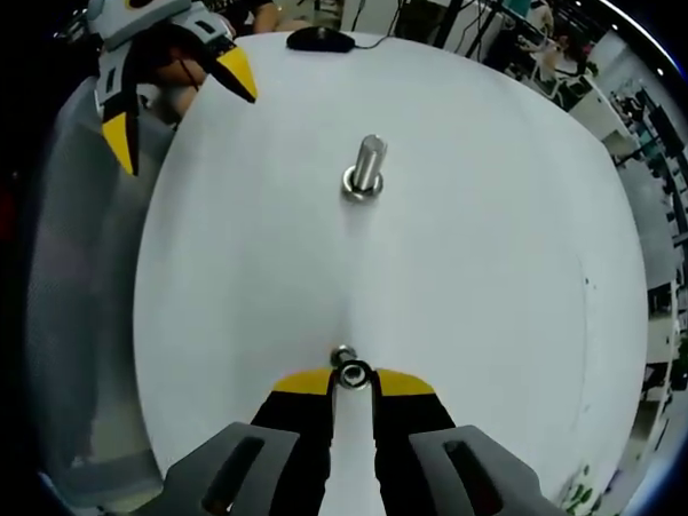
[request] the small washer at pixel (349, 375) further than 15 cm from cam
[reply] Nope
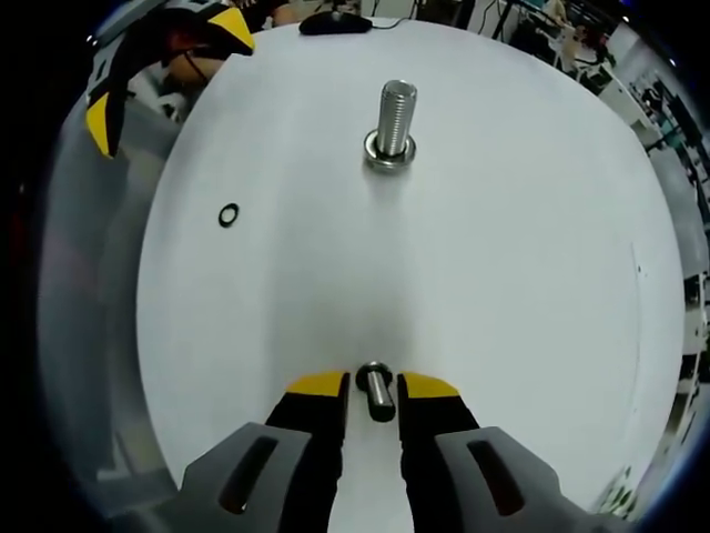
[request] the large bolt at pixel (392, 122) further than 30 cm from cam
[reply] Nope
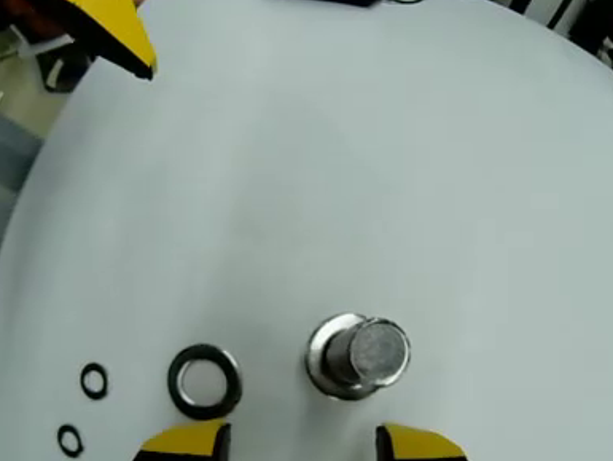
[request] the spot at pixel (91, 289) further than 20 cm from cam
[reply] Nope
